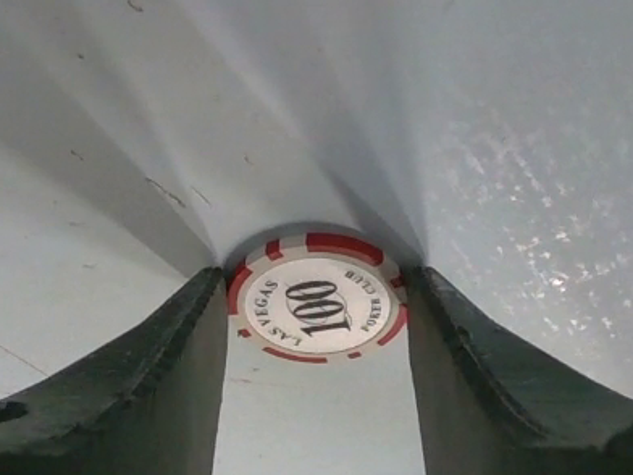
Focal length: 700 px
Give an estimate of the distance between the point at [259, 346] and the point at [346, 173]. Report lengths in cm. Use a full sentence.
From the point at [259, 346] to the point at [346, 173] it is 5.3cm.
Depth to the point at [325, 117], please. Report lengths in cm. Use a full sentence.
The camera sees the point at [325, 117] at a depth of 12.1cm.
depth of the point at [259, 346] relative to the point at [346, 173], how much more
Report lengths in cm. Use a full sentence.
The depth of the point at [259, 346] minus the depth of the point at [346, 173] comes out to 3.3cm.
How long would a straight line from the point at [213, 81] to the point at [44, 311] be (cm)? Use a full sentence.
The segment joining the point at [213, 81] and the point at [44, 311] has a length of 7.5cm.
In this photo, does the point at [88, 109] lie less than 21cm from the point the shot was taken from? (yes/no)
yes
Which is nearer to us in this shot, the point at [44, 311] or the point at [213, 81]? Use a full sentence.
Of the point at [44, 311] and the point at [213, 81], nearest the camera position is the point at [213, 81].
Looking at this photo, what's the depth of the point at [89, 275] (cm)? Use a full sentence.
The point at [89, 275] has a depth from the camera of 15.0cm.
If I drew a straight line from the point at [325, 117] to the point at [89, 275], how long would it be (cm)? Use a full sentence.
The point at [89, 275] lies at a distance from the point at [325, 117] of about 6.5cm.
